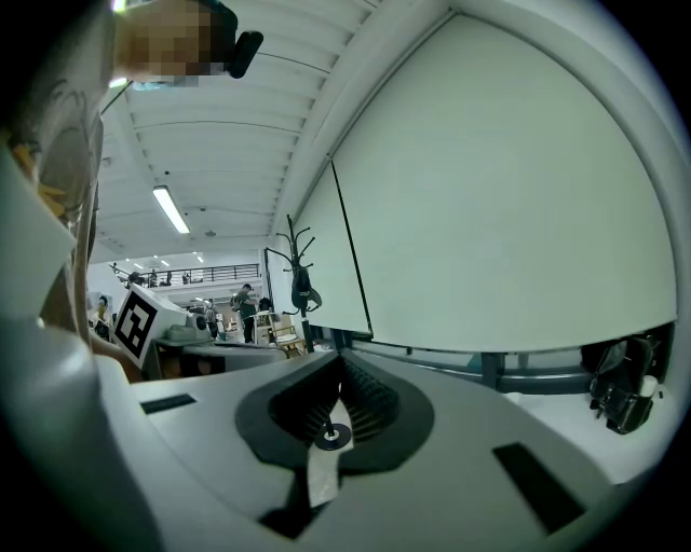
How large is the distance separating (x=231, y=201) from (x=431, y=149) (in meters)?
2.898

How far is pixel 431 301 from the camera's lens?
821 millimetres

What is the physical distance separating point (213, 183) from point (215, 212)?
0.766 meters

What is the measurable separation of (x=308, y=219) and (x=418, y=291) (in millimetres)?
1876

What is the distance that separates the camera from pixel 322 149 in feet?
4.933

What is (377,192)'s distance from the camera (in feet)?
3.522

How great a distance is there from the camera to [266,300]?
4.451 metres

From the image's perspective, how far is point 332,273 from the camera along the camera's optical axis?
176.9 cm

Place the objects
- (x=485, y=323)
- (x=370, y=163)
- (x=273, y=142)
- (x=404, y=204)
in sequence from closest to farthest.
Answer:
(x=485, y=323)
(x=404, y=204)
(x=370, y=163)
(x=273, y=142)

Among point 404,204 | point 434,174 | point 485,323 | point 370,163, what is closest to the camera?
point 485,323

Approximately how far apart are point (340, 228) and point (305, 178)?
100.5 cm

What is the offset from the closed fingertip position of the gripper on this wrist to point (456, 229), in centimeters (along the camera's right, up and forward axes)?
(54.2, 27.5, 56.0)

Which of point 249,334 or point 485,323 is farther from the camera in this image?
point 249,334

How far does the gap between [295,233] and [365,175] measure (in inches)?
77.68

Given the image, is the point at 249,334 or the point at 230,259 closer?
the point at 249,334

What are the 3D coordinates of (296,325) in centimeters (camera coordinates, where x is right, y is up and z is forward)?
(-83.6, -88.3, 279.8)

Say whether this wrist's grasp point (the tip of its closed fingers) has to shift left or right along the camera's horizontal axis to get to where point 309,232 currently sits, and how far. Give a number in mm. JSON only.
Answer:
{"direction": "left", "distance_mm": 472}

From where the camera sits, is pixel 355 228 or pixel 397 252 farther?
pixel 355 228

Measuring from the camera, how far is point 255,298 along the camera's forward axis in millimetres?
4323

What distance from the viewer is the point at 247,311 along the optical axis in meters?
3.706

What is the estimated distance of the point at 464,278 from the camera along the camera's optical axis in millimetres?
657

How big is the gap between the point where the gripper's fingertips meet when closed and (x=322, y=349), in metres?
2.399

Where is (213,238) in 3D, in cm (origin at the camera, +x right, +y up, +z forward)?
(-299.9, 85.9, 314.5)

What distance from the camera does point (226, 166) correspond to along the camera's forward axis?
163.7cm

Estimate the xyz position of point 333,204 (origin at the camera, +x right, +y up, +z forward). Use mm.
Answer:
(-104, 748, 1617)

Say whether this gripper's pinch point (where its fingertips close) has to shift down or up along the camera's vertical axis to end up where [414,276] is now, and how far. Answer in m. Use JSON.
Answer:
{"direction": "up", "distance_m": 0.049}

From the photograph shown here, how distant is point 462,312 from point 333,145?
6.164 ft
